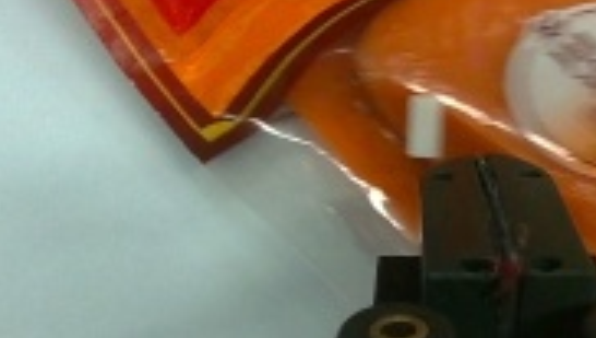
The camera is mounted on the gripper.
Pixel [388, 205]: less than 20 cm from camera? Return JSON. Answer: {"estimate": true}
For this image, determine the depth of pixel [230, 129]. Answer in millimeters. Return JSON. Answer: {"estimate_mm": 126}
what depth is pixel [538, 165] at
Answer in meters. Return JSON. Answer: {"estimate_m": 0.097}
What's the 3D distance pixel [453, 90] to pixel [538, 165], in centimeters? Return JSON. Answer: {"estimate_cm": 1.6}
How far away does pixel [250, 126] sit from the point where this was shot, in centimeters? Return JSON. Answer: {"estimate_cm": 12.6}
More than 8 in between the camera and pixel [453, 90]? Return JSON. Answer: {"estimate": false}
